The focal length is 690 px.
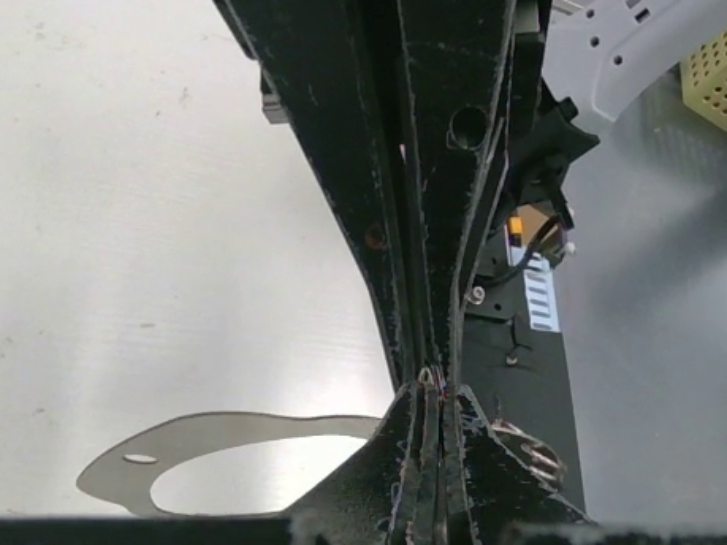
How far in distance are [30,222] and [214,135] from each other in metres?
0.135

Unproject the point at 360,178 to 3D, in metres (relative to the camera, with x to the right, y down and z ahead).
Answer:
(0.000, -0.020, 0.149)

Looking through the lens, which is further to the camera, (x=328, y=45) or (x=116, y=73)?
(x=116, y=73)

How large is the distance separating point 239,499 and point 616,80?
0.335 m

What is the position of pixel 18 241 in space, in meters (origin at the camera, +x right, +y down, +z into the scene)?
(-0.194, -0.017, 0.418)

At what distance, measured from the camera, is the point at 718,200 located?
0.705 metres

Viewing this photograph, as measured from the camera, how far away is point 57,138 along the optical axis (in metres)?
0.457

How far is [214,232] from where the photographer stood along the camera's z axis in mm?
466

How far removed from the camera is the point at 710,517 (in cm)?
50.8

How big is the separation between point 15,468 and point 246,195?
0.718ft

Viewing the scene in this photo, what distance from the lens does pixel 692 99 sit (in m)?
0.739

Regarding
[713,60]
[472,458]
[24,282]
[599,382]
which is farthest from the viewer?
[713,60]

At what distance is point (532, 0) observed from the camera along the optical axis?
6.26 inches

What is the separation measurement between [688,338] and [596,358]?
0.118 meters

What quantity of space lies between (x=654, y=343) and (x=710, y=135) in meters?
0.321

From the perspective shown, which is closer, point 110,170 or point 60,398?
point 60,398

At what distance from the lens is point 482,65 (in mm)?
127

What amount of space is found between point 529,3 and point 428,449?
109mm

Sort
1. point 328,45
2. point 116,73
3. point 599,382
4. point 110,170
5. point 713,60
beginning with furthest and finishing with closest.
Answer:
point 713,60, point 599,382, point 116,73, point 110,170, point 328,45

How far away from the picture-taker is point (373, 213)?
0.154 m

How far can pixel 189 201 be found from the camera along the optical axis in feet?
1.540

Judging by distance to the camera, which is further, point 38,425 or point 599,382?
point 599,382

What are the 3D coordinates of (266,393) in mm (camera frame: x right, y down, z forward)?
(-58, 74, 426)
